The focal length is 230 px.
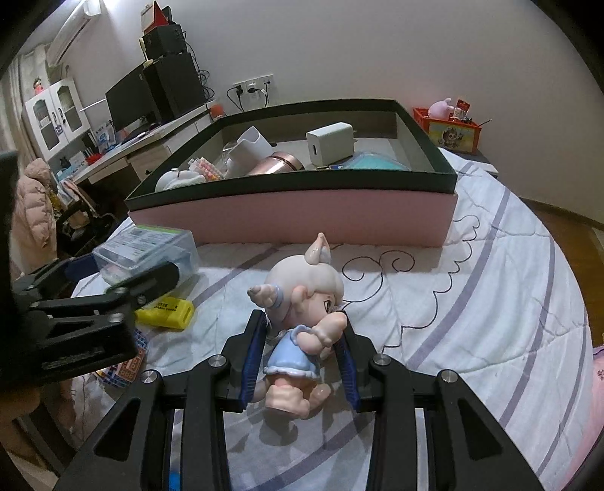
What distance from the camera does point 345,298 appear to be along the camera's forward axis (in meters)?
0.136

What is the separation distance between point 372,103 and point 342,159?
0.394 ft

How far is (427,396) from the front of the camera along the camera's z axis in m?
0.062

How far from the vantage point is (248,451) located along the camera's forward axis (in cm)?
8.5

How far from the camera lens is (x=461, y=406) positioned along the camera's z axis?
0.050 meters

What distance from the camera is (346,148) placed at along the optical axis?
239 mm

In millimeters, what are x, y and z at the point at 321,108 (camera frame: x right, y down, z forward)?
(35, -218, 286)

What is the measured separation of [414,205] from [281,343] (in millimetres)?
111

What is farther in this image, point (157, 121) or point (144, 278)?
point (157, 121)

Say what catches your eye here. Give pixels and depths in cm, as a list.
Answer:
- orange box (453, 130): 79.0 cm
- pink storage box (295, 215): 15.6 cm
- doll figurine (302, 295): 9.6 cm
- rose-gold cup (279, 164): 17.5 cm
- white charger (330, 145): 22.6 cm
- monitor (132, 98): 93.8 cm

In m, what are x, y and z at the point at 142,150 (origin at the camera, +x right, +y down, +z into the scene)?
(-0.741, -0.518, 0.846)

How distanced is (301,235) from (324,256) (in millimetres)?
62

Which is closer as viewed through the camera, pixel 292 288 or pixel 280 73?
pixel 292 288

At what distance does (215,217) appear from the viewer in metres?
0.171

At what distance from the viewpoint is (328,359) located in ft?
0.371

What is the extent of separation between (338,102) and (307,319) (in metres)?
0.312

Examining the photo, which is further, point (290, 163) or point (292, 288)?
point (290, 163)

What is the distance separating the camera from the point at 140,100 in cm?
95.3
